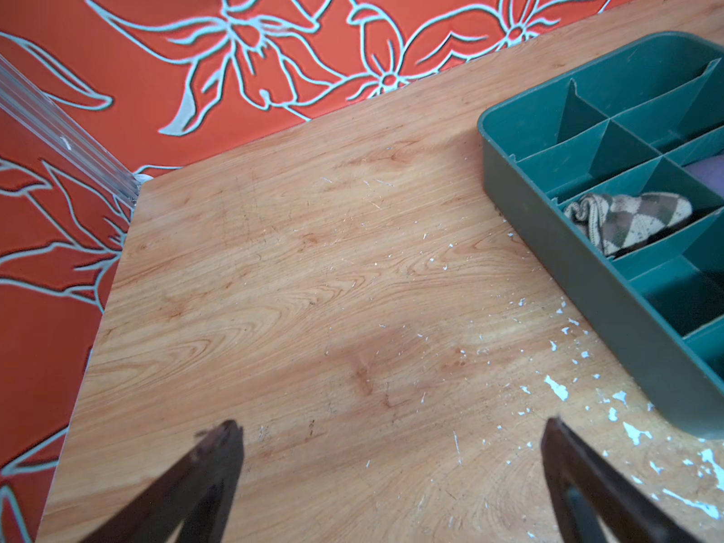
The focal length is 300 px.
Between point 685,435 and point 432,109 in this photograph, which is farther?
point 432,109

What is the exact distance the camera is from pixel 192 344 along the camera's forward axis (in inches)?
14.47

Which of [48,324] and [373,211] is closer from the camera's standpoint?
[373,211]

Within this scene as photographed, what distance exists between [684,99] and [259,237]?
1.674 ft

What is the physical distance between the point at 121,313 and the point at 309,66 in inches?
16.99

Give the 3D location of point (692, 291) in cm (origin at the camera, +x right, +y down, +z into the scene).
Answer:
(29.0, 1.6, 24.3)

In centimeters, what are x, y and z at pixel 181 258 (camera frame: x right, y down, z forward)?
(-24.8, -1.8, 44.5)

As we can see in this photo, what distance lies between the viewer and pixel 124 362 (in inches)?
15.05

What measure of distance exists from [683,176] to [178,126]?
66.9cm

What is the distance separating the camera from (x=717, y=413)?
158 mm

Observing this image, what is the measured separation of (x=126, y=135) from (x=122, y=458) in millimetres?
462

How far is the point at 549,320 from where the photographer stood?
264mm

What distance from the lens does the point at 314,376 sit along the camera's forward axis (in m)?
0.306

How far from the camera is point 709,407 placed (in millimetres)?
162

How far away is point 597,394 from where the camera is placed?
0.746ft

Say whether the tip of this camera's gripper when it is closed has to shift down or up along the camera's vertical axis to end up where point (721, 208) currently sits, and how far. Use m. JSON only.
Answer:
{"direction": "up", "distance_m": 0.092}

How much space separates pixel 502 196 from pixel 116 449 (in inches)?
18.08

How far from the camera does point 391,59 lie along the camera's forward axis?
502 millimetres

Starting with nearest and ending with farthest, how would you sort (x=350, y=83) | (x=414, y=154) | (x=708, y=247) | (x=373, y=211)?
(x=708, y=247)
(x=373, y=211)
(x=414, y=154)
(x=350, y=83)

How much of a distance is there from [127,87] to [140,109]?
32 mm

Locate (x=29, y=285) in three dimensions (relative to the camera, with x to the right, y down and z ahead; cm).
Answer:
(-41.7, 1.6, 42.3)

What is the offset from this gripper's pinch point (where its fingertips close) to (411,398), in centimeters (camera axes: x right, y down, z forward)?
(3.7, 5.6, 17.4)

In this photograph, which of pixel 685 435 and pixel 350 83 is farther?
pixel 350 83

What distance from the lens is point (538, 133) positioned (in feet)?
1.093

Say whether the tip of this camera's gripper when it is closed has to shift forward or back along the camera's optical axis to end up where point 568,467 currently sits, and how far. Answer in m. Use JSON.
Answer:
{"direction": "back", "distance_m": 0.018}

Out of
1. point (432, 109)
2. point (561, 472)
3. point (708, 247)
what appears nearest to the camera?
point (561, 472)

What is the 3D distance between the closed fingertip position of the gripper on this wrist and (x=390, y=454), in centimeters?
18.4
